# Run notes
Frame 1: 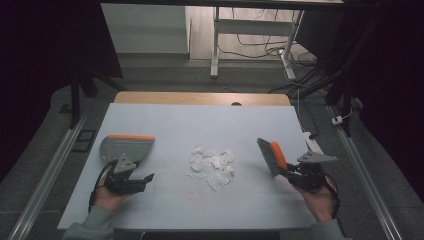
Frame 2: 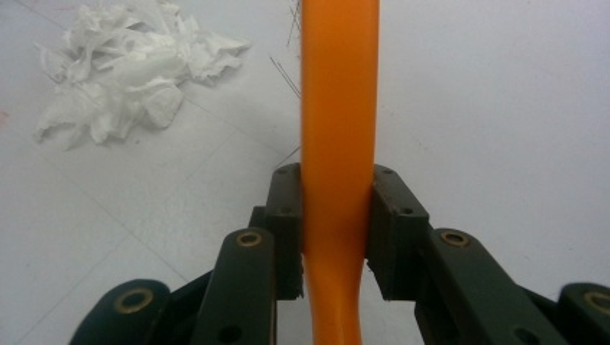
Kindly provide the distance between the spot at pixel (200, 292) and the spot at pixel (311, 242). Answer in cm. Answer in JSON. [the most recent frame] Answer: {"answer_cm": 3.6}
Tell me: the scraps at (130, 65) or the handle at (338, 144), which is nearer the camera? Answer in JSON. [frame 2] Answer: {"answer": "handle"}
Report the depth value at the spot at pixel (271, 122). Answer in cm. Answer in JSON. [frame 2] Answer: {"answer_cm": 21.7}
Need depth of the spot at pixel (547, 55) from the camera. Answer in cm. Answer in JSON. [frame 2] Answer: {"answer_cm": 24.7}
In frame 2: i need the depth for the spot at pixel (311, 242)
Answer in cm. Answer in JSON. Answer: {"answer_cm": 9.4}
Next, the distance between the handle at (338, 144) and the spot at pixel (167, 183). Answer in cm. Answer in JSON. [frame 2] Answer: {"answer_cm": 14.2}
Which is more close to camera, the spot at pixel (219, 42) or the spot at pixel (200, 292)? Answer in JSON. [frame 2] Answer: {"answer": "spot at pixel (200, 292)"}
